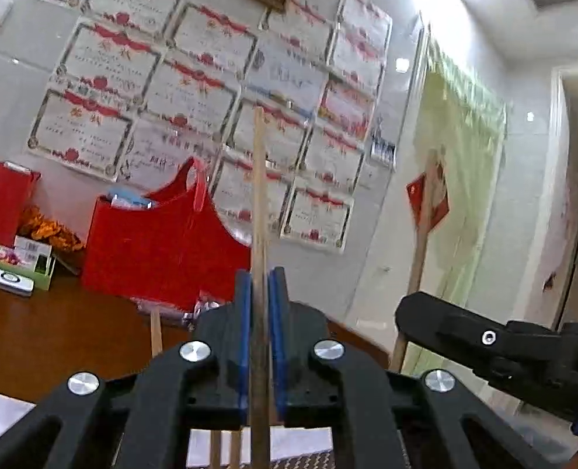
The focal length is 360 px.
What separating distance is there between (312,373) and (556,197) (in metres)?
2.313

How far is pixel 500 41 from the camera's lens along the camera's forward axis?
70.04 inches

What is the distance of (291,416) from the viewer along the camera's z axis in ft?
0.229

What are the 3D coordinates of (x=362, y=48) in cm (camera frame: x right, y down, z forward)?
(29.4, -69.7, 122.6)

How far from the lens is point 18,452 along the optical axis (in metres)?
0.043

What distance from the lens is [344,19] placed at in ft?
3.814

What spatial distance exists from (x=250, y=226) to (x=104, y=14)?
77.1cm

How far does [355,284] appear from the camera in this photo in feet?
4.632

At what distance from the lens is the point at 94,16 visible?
0.741m

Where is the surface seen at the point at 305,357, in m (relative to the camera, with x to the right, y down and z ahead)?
(0.004, 0.030, 0.083)

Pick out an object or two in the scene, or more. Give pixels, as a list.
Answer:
- wooden chopstick (258, 173)

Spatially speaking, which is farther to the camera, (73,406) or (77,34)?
(77,34)

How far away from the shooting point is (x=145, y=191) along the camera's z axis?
928 mm

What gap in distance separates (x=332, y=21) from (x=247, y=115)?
511 millimetres

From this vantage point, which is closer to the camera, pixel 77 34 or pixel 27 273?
pixel 27 273

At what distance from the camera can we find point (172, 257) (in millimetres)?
797

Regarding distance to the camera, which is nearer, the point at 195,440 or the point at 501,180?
the point at 195,440

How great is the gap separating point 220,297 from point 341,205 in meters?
0.603
